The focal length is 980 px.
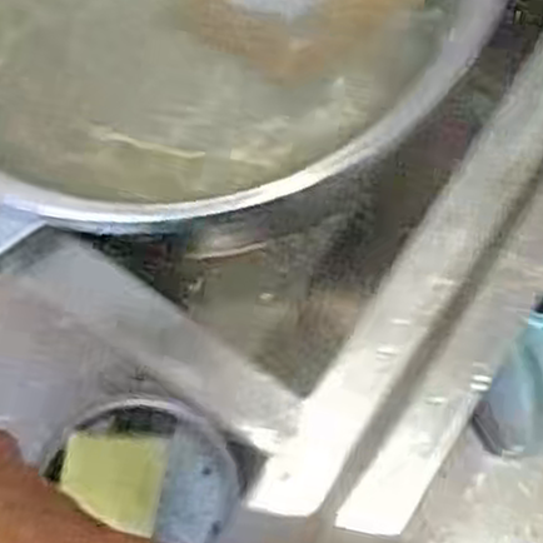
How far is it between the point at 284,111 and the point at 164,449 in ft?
0.998

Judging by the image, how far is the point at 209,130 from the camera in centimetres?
75.7

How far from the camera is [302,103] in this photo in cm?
76.3

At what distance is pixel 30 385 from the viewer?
86.4cm

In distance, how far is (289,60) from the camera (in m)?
0.752

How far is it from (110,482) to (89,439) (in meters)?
0.039

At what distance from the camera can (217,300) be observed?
90.3 centimetres

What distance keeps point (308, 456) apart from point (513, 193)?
0.199m

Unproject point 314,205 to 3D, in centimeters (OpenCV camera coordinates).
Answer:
(4.0, -6.1, 90.6)

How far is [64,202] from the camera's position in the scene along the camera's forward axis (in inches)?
24.36

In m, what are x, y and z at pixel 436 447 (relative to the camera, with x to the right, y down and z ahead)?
(0.094, 0.098, 0.565)

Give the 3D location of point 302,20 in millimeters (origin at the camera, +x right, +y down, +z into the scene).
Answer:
(24, -194, 743)

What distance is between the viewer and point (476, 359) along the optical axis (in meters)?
0.576

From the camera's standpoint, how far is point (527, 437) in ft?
3.679

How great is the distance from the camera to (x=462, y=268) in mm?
590
